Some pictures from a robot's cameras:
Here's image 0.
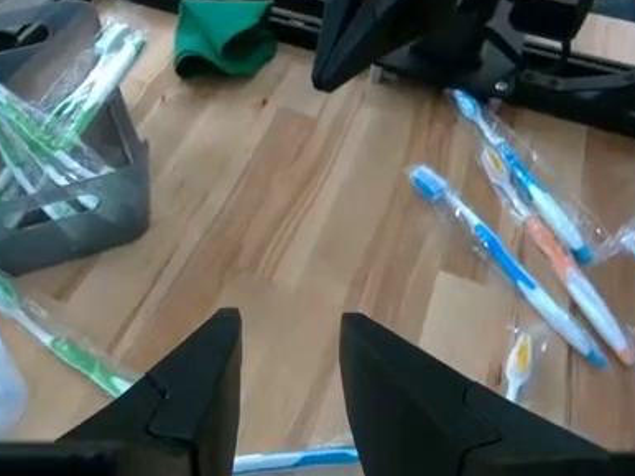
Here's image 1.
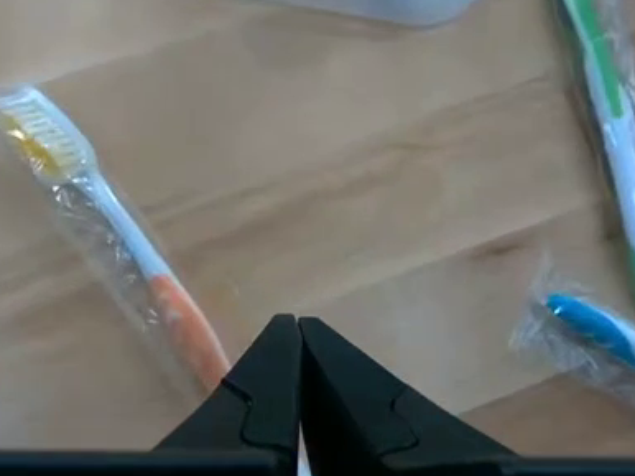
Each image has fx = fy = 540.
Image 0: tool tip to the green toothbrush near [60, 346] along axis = 0.20m.
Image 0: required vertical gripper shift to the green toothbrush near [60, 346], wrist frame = Down: 0.11m.
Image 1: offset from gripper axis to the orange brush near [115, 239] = Left: 0.05m, up: 0.01m.
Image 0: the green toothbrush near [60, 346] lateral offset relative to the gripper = Left: 0.12m.
